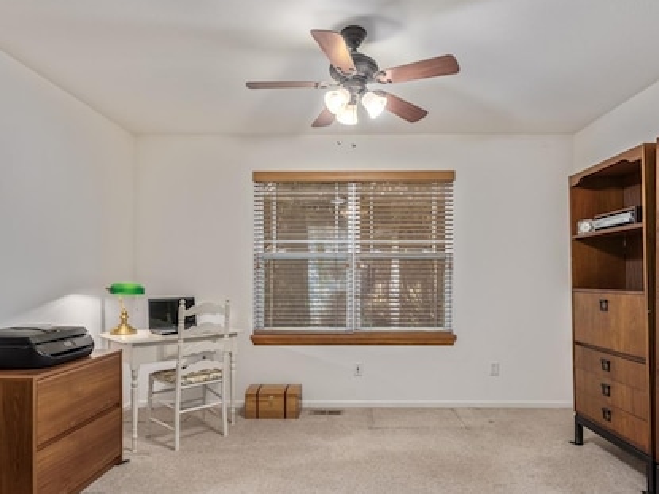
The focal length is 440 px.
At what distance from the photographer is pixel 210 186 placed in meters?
4.25

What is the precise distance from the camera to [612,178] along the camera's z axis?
3.19m

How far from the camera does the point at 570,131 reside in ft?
13.1

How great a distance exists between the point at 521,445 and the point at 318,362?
1.85 m

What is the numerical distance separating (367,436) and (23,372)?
2.25 m

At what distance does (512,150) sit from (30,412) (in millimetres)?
4070

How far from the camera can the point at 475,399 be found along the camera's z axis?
395 cm

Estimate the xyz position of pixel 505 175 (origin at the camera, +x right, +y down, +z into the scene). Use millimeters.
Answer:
(1665, -660, 4088)

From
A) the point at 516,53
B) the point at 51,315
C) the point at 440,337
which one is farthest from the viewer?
the point at 440,337

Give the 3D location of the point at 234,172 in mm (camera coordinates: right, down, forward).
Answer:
(-878, -685, 4254)

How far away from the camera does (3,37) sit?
8.68 feet

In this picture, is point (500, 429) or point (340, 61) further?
point (500, 429)

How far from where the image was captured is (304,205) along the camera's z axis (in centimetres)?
421

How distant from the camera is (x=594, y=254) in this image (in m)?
3.10

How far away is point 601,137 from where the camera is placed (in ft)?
11.9

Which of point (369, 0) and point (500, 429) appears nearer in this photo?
point (369, 0)

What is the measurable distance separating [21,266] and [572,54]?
3.63 metres

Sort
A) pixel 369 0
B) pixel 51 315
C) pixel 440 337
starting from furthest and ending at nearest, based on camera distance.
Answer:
pixel 440 337 → pixel 51 315 → pixel 369 0

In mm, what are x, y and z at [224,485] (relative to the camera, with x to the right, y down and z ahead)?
(-609, 1404, 2536)

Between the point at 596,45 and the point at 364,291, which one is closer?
the point at 596,45

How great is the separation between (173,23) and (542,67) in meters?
2.19

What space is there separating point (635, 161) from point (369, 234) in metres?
2.17

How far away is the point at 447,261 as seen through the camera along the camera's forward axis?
4086 millimetres
